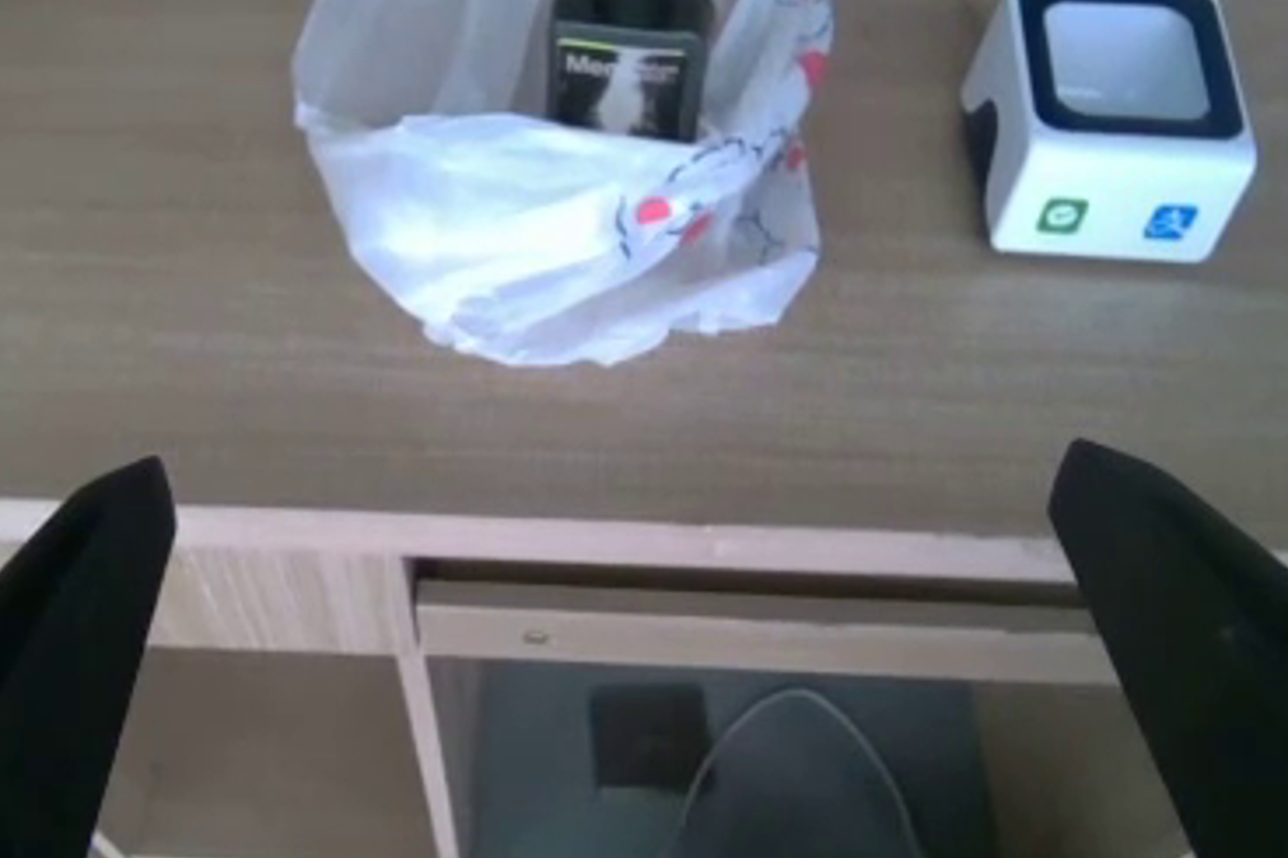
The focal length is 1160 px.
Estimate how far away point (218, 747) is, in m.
1.034
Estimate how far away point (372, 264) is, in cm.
46.1
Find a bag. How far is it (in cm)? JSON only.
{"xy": [565, 243], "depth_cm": 43.3}
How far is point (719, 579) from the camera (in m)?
0.534
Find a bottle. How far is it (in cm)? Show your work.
Pixel: (628, 33)
Edge pixels: (555, 13), (709, 22)
Size in pixels = √((709 − 555)² + (22 − 13)²) = 154 px
True size ≈ 5.9 cm
Distance from the camera = focal length × true size ÷ size in pixels = 1160 × 5.9 ÷ 154 = 44.4 cm
